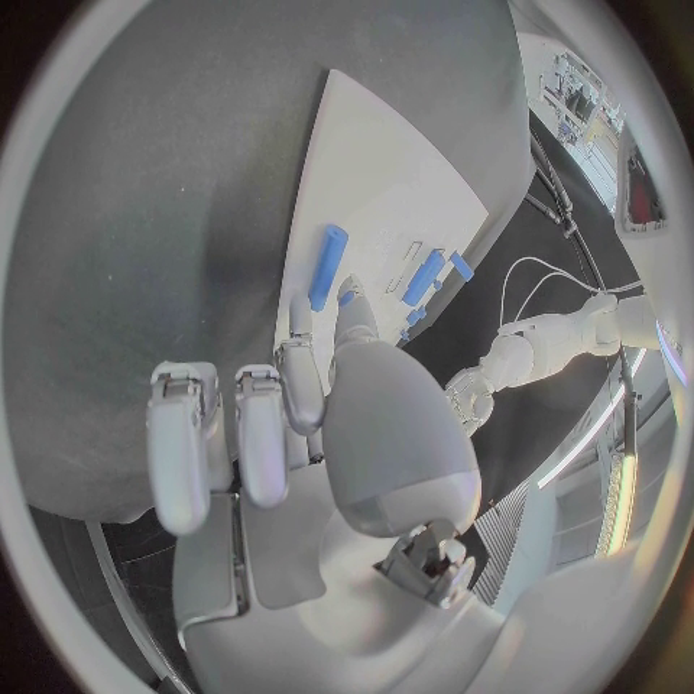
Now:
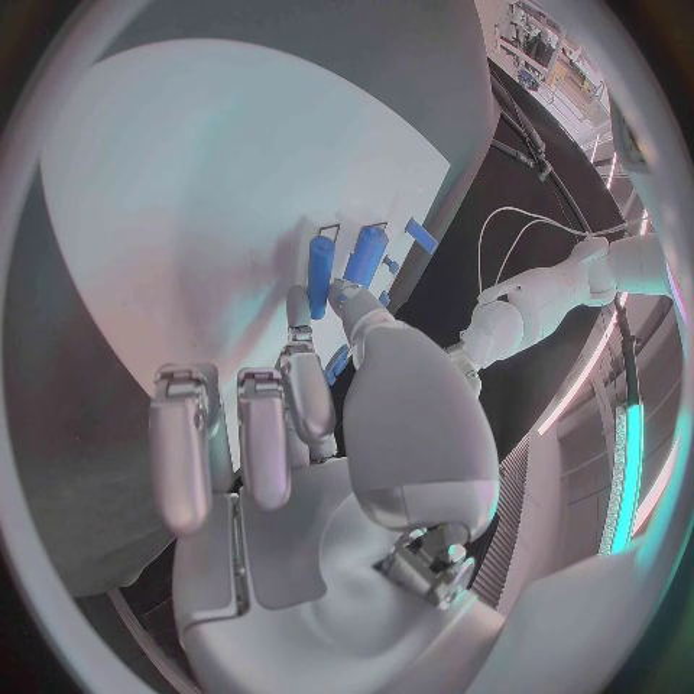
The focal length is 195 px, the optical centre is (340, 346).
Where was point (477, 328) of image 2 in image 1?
[495, 356]
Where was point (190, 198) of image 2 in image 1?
[372, 197]
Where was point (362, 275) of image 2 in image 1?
[426, 280]
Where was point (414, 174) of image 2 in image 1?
[464, 218]
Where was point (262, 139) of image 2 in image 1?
[407, 182]
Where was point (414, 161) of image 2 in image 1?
[466, 209]
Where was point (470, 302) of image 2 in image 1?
[491, 333]
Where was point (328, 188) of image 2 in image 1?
[421, 218]
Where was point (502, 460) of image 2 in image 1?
[500, 499]
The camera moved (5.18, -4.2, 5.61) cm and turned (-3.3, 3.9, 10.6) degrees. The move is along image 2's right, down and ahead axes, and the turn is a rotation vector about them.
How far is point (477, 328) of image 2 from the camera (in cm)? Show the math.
In image 1: (495, 356)
Lens distortion: too large to triangulate
Estimated depth ≈ 30.6 cm
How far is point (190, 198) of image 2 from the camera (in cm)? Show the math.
In image 1: (372, 197)
Lens distortion: too large to triangulate
Estimated depth ≈ 5.0 cm
